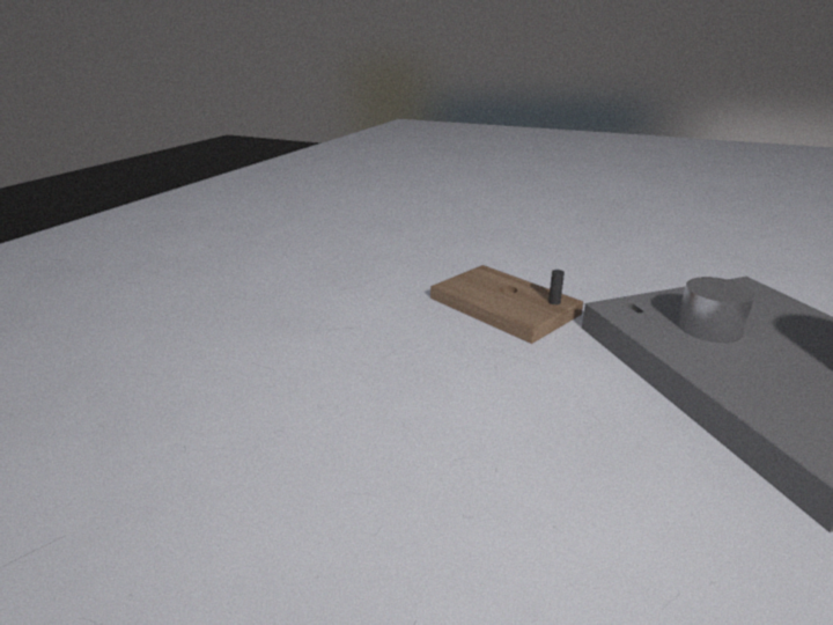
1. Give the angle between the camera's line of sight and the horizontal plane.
27°
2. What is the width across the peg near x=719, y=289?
32 millimetres
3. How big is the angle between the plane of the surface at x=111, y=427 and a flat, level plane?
0°
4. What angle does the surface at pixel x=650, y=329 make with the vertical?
90°
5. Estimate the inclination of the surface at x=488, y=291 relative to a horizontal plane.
0°
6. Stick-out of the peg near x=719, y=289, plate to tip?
23 millimetres
